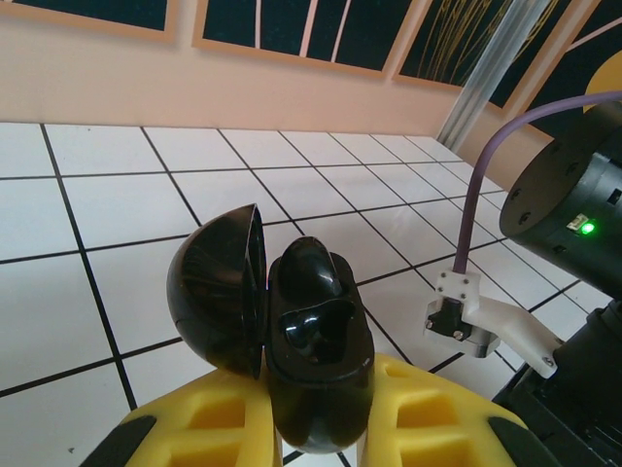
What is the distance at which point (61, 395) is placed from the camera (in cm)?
21.2

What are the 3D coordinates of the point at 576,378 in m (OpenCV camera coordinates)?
(0.135, 0.072, 0.191)

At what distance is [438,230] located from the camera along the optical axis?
50.7 centimetres

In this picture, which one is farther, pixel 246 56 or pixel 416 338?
pixel 246 56

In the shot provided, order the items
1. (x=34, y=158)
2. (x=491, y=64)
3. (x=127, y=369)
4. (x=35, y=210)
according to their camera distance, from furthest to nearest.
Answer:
(x=491, y=64) → (x=34, y=158) → (x=35, y=210) → (x=127, y=369)

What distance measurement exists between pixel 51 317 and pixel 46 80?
265mm

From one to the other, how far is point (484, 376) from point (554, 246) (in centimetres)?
21.3

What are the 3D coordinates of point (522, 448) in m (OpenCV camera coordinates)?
(0.030, 0.030, 0.054)

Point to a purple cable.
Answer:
[481,175]

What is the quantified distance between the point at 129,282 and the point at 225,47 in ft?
1.028

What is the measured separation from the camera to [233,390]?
6.9cm

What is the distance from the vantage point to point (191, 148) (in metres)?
0.460

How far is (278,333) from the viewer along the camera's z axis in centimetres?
7.1

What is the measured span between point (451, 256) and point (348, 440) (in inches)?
16.92

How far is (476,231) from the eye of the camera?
545mm

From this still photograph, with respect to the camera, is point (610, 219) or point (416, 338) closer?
point (610, 219)

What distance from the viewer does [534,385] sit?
191 millimetres

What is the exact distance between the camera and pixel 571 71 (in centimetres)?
66.8
